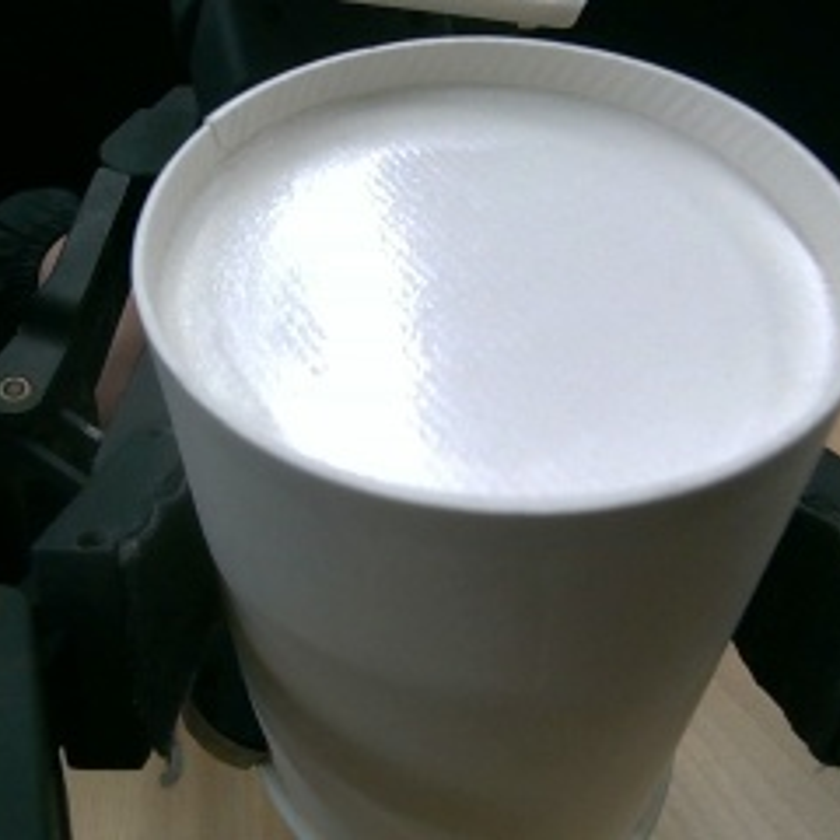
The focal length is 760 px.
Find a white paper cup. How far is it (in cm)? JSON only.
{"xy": [505, 271], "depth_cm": 6.4}
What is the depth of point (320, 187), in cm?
6.9
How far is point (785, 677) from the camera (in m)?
0.08
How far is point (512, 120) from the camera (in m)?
0.07
